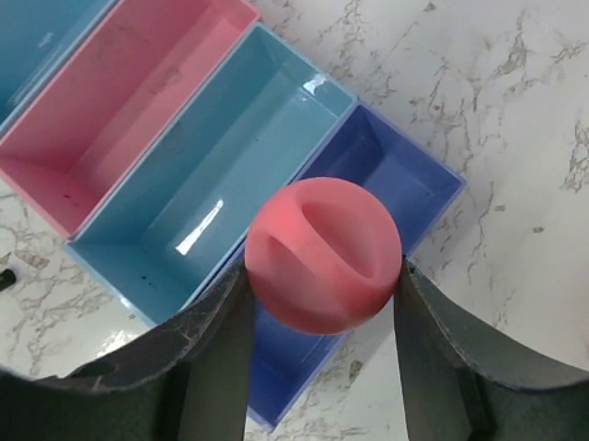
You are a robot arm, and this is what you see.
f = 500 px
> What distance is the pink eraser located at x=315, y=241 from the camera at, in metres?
Close to 0.122 metres.
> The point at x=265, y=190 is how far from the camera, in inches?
It's roughly 13.5 inches from the lens.
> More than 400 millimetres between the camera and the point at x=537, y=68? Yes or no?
no
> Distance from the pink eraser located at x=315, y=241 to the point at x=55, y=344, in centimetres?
Close to 30.4 centimetres.
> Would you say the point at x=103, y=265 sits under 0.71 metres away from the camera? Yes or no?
yes
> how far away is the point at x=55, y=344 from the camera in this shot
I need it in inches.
Maybe 14.2 inches.
